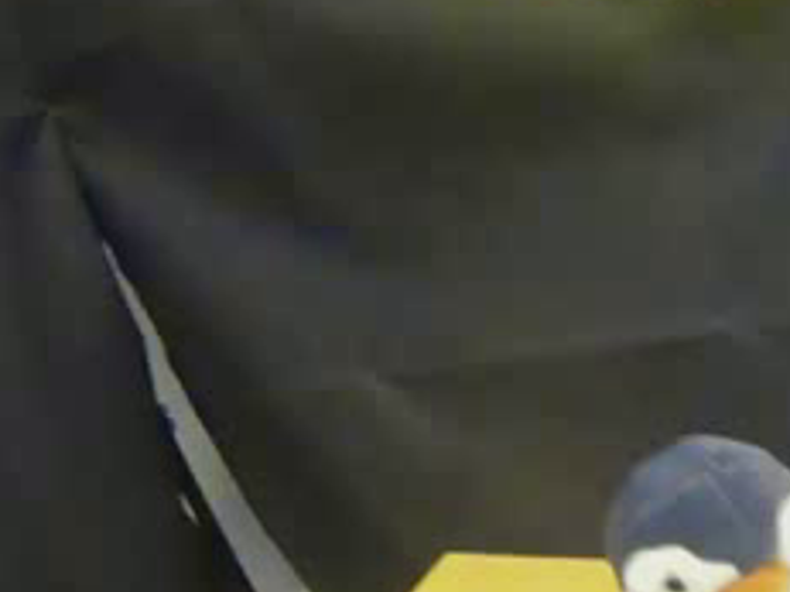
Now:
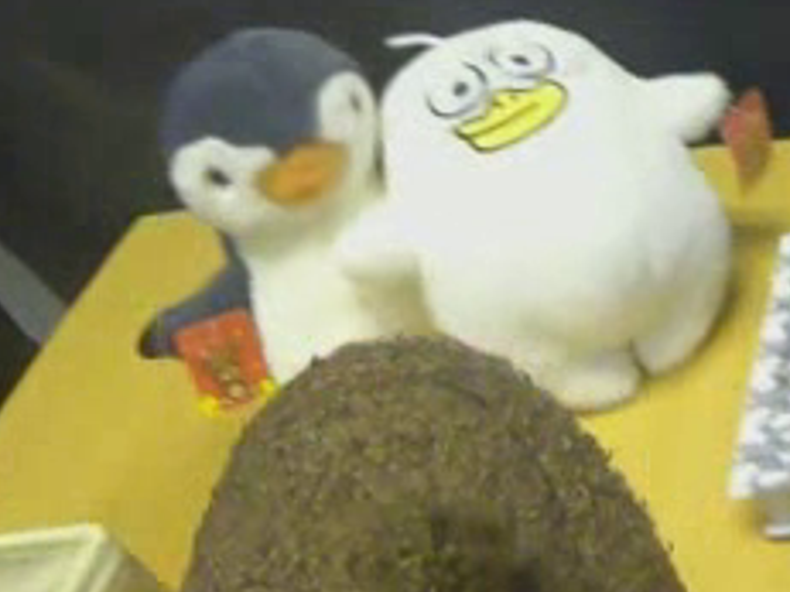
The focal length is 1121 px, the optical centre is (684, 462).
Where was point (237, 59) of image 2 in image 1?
[699, 470]
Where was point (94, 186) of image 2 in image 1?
[411, 515]
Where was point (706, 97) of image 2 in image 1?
out of view
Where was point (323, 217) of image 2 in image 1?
out of view
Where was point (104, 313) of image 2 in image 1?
out of view
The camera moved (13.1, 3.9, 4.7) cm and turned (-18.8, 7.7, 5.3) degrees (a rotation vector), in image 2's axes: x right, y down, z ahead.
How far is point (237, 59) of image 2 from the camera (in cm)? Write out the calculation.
In image 1: (699, 470)
Lens distortion: too large to triangulate
Depth by eye: about 44.0 cm
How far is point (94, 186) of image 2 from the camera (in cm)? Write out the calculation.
In image 1: (411, 515)
Lens distortion: too large to triangulate
Depth by eye: about 90.8 cm
